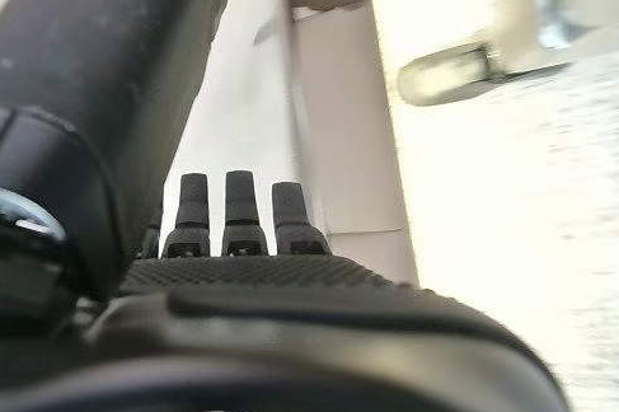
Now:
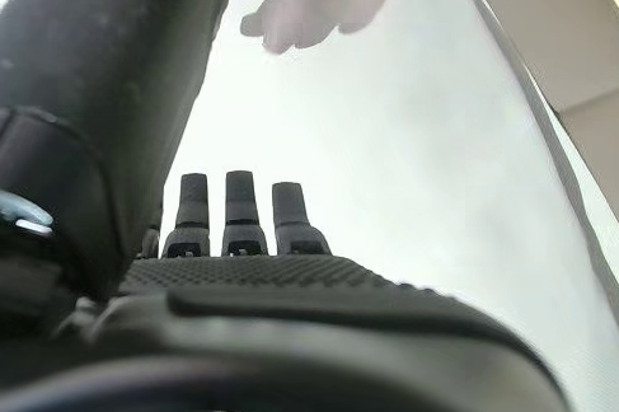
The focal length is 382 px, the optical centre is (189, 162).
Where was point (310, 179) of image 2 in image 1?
hidden
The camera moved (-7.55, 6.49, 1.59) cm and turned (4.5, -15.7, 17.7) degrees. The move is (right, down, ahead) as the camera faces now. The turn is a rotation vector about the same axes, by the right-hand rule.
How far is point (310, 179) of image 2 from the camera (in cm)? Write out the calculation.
In image 1: hidden, so can't triangulate
Depth by eye: about 33.6 cm
